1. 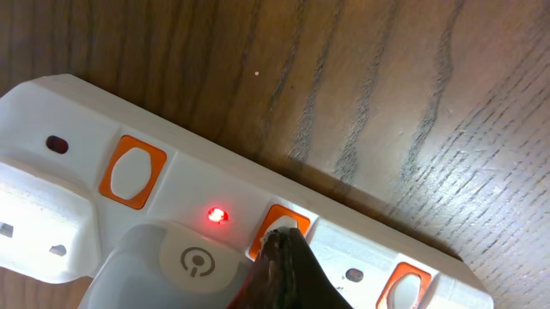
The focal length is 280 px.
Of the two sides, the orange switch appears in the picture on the left.
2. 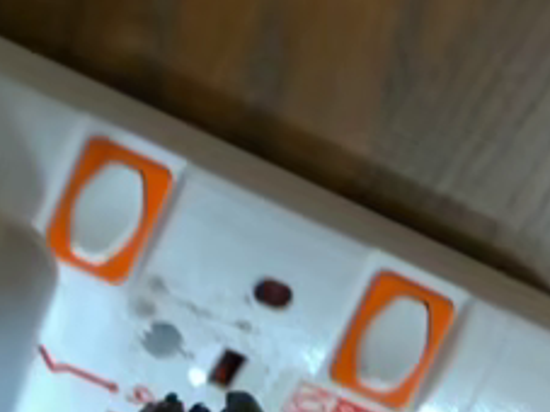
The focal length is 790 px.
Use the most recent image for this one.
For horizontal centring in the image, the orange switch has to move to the left.
